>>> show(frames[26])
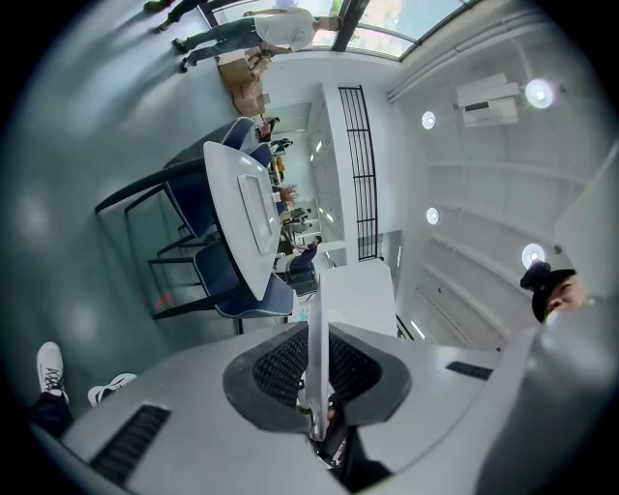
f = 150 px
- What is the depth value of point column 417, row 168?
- approximately 3.97 m
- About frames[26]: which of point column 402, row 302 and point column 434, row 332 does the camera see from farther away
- point column 402, row 302
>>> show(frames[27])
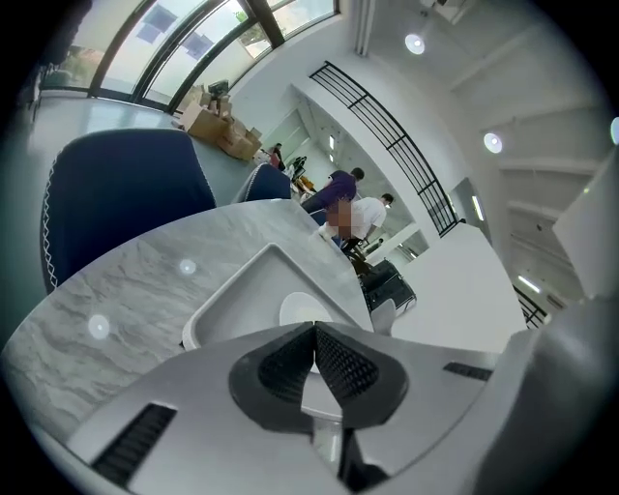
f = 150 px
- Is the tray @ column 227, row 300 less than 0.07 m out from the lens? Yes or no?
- no
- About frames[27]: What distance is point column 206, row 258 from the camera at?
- approximately 0.20 m
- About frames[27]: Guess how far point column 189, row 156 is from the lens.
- approximately 0.22 m
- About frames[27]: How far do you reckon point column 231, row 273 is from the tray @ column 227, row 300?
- approximately 0.06 m
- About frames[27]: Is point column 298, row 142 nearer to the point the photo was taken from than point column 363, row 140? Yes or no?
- no
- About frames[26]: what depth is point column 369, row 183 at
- approximately 4.32 m
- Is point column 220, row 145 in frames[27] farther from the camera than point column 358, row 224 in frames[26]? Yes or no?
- no
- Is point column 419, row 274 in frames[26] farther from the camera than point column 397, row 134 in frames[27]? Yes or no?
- yes
